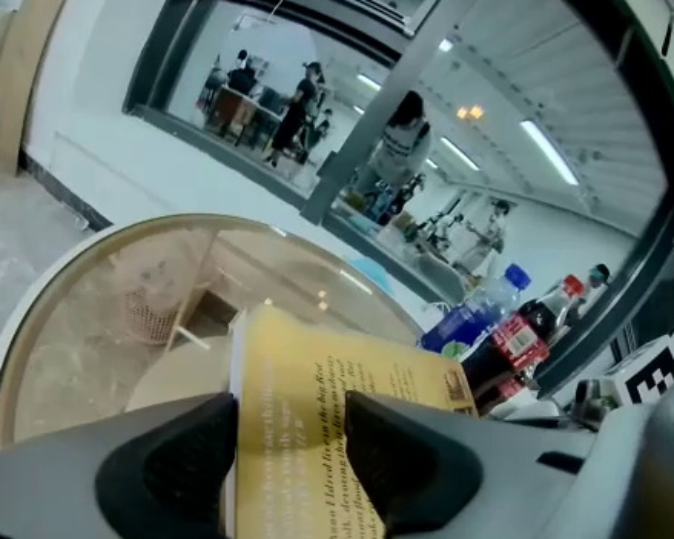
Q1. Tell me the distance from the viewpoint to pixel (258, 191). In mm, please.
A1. 760 mm.

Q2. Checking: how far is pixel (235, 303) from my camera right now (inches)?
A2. 26 in.

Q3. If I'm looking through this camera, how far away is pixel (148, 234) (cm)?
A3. 22 cm.

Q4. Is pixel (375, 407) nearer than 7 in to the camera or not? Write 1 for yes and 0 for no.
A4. 1

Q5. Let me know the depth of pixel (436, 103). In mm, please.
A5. 4197 mm.

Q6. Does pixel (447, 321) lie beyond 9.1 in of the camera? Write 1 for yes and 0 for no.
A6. 1

